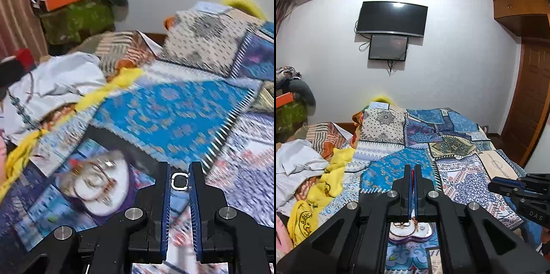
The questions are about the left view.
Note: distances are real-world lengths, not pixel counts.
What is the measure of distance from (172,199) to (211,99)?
21.6cm

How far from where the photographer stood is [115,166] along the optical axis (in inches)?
11.84

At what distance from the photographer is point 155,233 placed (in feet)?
0.25

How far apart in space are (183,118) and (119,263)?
1.049 feet

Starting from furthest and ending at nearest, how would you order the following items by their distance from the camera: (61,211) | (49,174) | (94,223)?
(49,174) → (61,211) → (94,223)

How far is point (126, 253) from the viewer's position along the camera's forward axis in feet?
0.22

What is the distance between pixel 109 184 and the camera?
284mm

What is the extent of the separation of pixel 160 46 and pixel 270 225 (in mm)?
965

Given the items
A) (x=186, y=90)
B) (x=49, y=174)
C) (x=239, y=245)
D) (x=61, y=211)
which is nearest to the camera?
(x=239, y=245)

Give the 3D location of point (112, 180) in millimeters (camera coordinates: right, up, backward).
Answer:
(-32, -56, -287)

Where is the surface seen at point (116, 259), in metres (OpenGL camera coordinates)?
(-0.008, -0.038, -0.063)

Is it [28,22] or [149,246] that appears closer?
[149,246]

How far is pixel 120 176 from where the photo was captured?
28.9cm

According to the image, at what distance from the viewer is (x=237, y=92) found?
429mm

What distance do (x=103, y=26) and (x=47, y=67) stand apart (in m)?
0.96

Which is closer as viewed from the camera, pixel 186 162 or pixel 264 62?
pixel 186 162

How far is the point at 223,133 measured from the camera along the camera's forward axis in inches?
12.63

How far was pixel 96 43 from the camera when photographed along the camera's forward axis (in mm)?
1130

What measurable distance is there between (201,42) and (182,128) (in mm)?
351

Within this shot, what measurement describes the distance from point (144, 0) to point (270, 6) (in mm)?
916

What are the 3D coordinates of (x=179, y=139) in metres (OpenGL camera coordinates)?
(0.063, -0.005, -0.340)

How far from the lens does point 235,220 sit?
0.07 m
